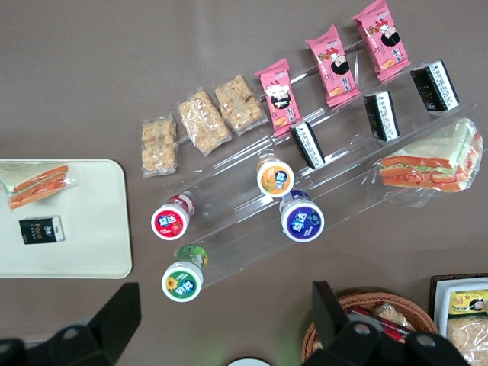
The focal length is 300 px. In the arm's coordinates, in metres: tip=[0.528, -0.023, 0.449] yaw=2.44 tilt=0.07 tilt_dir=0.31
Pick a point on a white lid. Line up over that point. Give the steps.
White lid: pixel (185, 286)
Going straight down, the gripper lands at: (252, 167)
Error right in the picture ≈ -0.089 m
Error up in the picture ≈ -0.132 m
Picture right, in the arm's axes = (cos(yaw), sin(yaw)) = (cos(2.44), sin(2.44)) = (-0.764, 0.645)
Picture up, in the arm's axes = (-sin(yaw), cos(yaw)) = (-0.645, -0.764)
Move = error right × picture right + error up × picture up = -0.089 × (-0.764, 0.645) + (-0.132) × (-0.645, -0.764) = (0.153, 0.043) m
Goal = tip + move = (0.528, -0.023) + (0.153, 0.043) = (0.681, 0.020) m
Distance to move = √(0.153² + 0.043²) = 0.159 m
Lined up before moving (within 0.02 m)? 0.159 ≥ 0.02, so no
